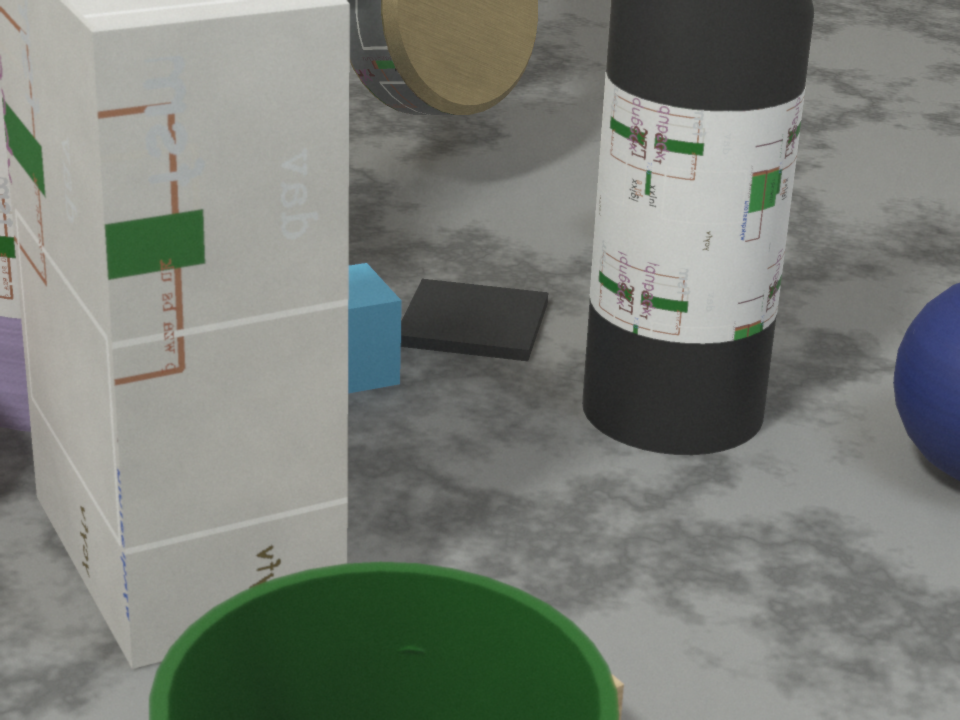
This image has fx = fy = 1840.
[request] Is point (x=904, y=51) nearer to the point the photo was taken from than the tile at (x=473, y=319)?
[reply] Nope
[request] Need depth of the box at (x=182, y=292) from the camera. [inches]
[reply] 17.1
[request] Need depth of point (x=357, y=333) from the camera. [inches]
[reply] 23.7
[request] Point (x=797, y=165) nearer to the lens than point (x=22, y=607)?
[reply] Nope
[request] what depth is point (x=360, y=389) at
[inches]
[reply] 24.1
